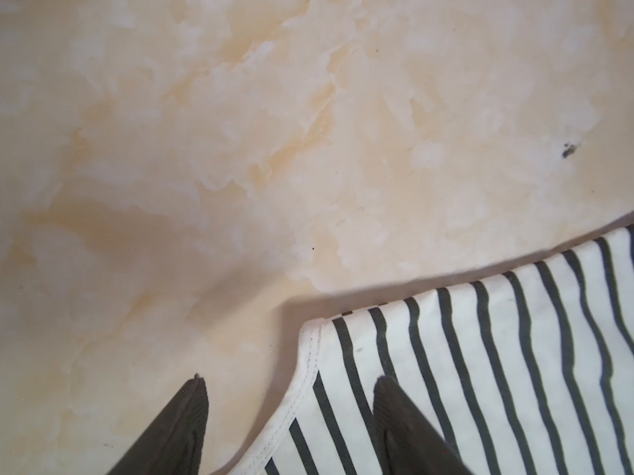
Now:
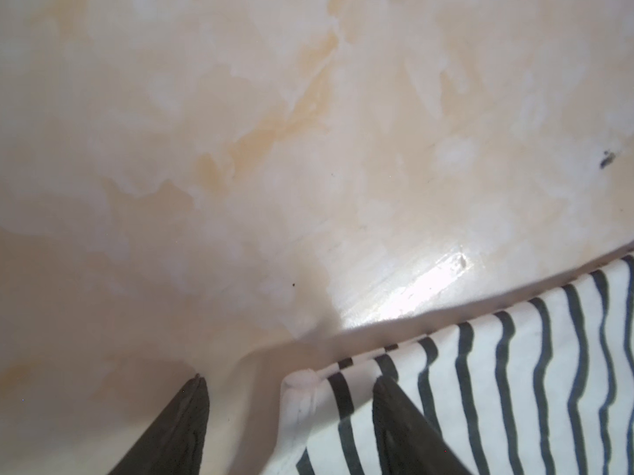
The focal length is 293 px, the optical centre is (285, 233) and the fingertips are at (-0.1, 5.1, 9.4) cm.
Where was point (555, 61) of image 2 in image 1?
[505, 81]
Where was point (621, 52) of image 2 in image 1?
[565, 67]
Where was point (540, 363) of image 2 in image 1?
[523, 329]
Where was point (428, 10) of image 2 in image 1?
[397, 60]
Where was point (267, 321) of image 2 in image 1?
[295, 274]
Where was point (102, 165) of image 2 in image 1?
[195, 173]
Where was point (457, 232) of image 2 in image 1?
[437, 210]
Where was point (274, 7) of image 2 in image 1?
[293, 73]
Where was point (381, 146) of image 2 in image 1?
[370, 151]
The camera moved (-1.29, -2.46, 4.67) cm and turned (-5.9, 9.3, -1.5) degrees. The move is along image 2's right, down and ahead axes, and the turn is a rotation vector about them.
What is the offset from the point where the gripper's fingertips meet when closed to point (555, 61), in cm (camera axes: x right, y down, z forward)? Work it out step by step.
Match in image 1: (505, 81)
Lens distortion: small
Without the rotation = (505, 81) rotated by (5.9, -9.3, 1.5) degrees = (452, 64)
Disparity in x = 452 − 555 = -103 px
Pixels from centre = 452 − 285 = 167 px
Depth = (focal length × move right − pixels from centre × move ahead) ÷ disparity = (293 × (-1.29) − 167 × 4.67) ÷ (-103) = (-377.97 − 779.89) ÷ (-103) = -1157.86 ÷ (-103) = 11.2 cm
Right of the camera ≈ 10.4 cm
Down from the camera ≈ -6.1 cm
Offset = (right, down, depth) − fingertips = (10.4, -6.1, 11.2) − (-0.1, 5.1, 9.4) = (10.5, -11.2, 1.8) cm
Is that point where the fingertips would close? no
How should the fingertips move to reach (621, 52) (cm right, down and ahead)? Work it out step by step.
Match in image 1: (565, 67)
Lens distortion: small
Without the rotation = (565, 67) rotated by (5.9, -9.3, 1.5) degrees = (503, 56)
Disparity in x = 503 − 621 = -118 px
Pixels from centre = 503 − 285 = 218 px
Depth = (focal length × move right − pixels from centre × move ahead) ÷ disparity = (293 × (-1.29) − 218 × 4.67) ÷ (-118) = (-377.97 − 1018.06) ÷ (-118) = -1396.03 ÷ (-118) = 11.8 cm
Right of the camera ≈ 13.6 cm
Down from the camera ≈ -6.8 cm
Offset = (right, down, depth) − fingertips = (13.6, -6.8, 11.8) − (-0.1, 5.1, 9.4) = (13.7, -11.9, 2.4) cm
Is that point where the fingertips would close? no
